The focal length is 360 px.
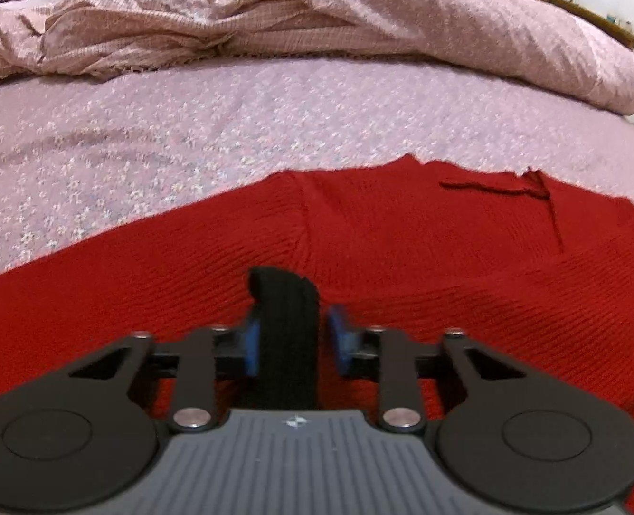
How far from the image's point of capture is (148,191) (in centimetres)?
24.1

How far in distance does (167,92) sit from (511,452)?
0.461m

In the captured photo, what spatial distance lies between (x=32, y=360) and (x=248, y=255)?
129 millimetres

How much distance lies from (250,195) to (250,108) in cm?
17.8

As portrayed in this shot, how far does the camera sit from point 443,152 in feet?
1.075

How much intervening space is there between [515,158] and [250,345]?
0.365 m

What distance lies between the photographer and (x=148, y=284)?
172 millimetres

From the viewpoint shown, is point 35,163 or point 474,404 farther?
point 35,163

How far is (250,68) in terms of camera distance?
444mm

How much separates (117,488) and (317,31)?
0.562 metres

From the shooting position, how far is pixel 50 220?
20.8 centimetres

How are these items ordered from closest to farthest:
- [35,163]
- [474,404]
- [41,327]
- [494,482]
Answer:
[494,482] < [474,404] < [41,327] < [35,163]

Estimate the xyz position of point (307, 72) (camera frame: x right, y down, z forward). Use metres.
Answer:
(-0.012, -0.253, 0.443)

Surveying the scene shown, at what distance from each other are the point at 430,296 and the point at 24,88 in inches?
26.90

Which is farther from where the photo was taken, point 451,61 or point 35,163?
point 451,61

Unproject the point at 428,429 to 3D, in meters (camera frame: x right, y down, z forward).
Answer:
(0.022, 0.034, 0.062)

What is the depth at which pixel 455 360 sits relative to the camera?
84mm

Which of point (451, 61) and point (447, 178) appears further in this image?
point (451, 61)

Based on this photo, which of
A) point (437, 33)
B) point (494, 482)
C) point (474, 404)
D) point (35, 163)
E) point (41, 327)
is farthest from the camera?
point (437, 33)

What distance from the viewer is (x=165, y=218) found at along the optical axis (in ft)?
0.680

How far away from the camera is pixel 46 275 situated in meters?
0.161

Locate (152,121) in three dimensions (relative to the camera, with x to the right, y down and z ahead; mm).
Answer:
(-174, -142, 328)

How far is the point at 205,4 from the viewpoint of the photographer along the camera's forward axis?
0.416 m
